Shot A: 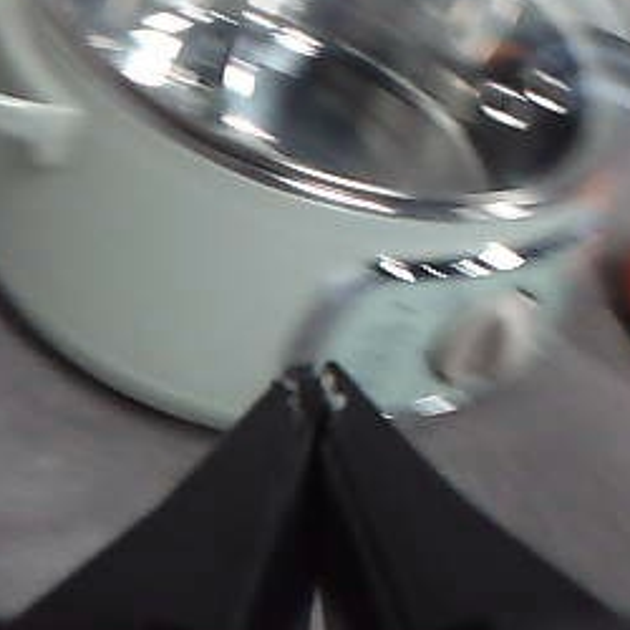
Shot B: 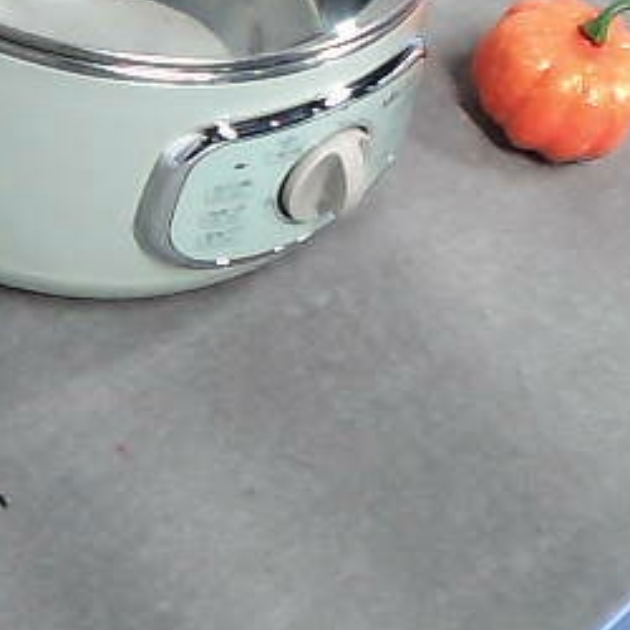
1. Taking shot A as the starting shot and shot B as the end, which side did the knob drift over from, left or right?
right
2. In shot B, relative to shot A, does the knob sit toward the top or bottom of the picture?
top
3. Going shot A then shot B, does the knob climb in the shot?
yes
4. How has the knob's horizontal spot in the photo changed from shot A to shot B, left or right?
left
